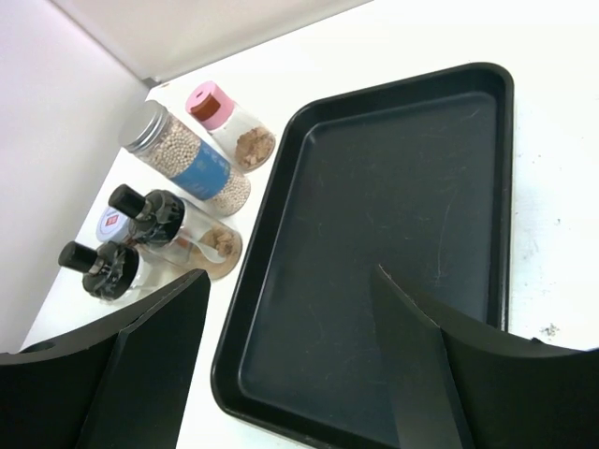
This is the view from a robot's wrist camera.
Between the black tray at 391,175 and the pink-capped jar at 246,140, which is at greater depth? the pink-capped jar
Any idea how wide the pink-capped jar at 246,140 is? 5.0 cm
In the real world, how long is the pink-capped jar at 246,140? 11.6 cm
